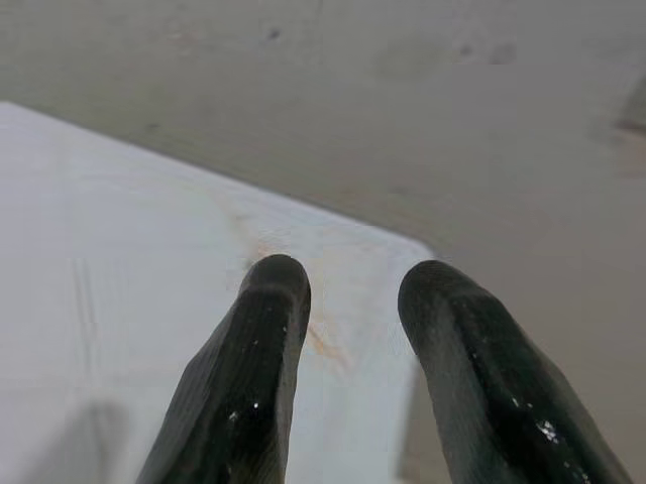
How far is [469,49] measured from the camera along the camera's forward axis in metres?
0.48

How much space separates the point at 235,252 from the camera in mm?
300

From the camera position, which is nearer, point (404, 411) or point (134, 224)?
point (404, 411)

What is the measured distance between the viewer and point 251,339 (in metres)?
0.07

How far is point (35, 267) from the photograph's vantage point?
0.809 ft

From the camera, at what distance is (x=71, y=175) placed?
0.35m

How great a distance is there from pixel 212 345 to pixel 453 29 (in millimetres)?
510

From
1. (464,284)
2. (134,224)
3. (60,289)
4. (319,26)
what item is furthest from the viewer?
(319,26)

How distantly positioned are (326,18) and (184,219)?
0.34 metres

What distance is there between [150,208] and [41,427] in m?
0.19

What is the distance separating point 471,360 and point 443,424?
0.072ft

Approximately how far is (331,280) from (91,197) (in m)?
0.20

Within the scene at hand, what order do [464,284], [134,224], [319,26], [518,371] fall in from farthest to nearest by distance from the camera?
[319,26] > [134,224] > [464,284] > [518,371]

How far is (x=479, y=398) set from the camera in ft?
0.21

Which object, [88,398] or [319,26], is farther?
[319,26]

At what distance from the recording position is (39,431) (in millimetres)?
166

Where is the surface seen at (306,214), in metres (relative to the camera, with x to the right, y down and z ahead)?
(-0.020, -0.024, 0.372)

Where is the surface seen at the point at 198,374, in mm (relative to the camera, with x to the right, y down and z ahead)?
(-20, 21, 63)

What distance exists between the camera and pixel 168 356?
0.683ft

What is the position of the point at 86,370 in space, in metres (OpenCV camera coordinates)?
(-0.114, 0.061, 0.193)

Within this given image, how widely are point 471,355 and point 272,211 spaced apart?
309 millimetres

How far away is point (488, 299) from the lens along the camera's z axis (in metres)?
0.08

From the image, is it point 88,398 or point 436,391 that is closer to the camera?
point 436,391
